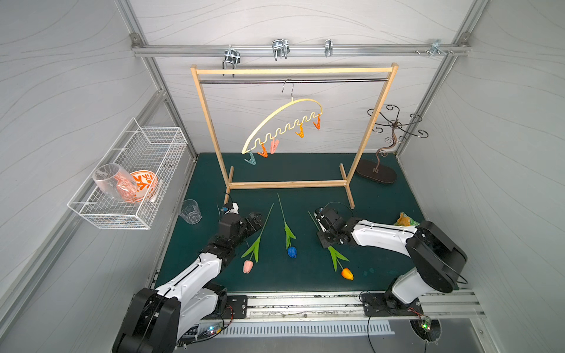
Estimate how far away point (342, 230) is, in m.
0.67
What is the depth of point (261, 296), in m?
0.79
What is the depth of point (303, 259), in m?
0.86
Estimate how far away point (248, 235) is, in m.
0.79
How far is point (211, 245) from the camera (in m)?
0.67
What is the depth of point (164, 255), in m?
0.88
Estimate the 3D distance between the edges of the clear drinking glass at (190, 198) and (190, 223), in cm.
11.0
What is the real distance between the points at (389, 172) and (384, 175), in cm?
3.1
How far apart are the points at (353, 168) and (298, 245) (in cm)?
42.1
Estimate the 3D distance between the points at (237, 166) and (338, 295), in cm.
76.7
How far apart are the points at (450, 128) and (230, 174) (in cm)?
101.9
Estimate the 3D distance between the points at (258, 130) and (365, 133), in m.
0.43
